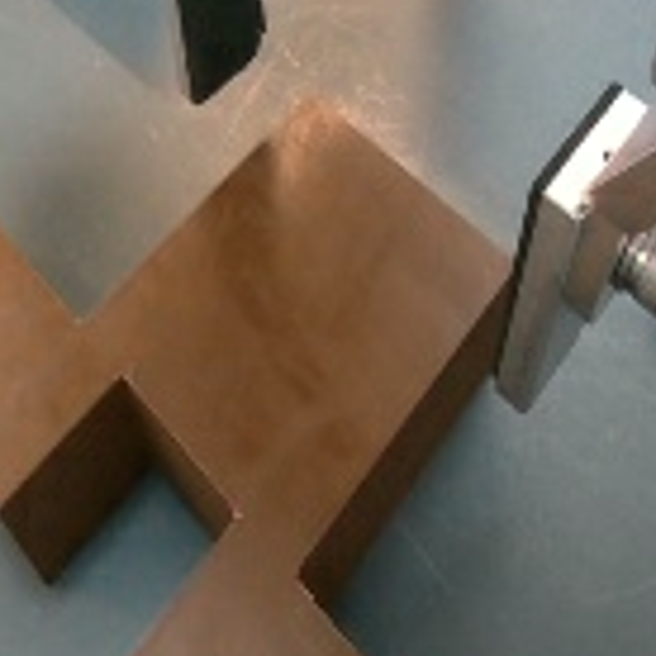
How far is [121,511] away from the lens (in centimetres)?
16.8

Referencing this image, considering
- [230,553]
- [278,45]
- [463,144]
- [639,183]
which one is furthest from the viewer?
[278,45]

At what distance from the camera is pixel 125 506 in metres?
0.168

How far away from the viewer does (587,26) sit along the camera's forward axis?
0.237 metres

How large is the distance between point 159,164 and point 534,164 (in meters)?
0.107

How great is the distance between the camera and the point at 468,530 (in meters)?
0.164

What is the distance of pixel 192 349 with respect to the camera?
0.491 ft

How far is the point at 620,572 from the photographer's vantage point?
16.0 centimetres

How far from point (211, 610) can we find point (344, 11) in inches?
6.43

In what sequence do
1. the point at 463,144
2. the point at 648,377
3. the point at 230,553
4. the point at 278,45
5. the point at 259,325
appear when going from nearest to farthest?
1. the point at 230,553
2. the point at 259,325
3. the point at 648,377
4. the point at 463,144
5. the point at 278,45

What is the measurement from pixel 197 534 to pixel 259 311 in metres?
0.042

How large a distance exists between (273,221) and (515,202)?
77mm

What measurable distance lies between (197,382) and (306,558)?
0.035m

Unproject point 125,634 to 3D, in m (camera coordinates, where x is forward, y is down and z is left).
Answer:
(0.155, 0.049, 0.043)

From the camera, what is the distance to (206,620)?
126 millimetres

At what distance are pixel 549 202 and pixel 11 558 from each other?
0.127 metres

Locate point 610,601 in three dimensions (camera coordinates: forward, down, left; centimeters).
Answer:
(15.7, 4.4, -6.0)

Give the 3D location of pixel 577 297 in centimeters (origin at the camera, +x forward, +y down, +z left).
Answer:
(12.2, -0.4, -4.1)

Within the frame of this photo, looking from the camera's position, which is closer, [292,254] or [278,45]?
[292,254]

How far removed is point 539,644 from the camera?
15.3 cm

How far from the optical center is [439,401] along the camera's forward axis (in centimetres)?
15.6

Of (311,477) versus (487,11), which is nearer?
(311,477)

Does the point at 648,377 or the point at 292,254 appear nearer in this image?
the point at 292,254
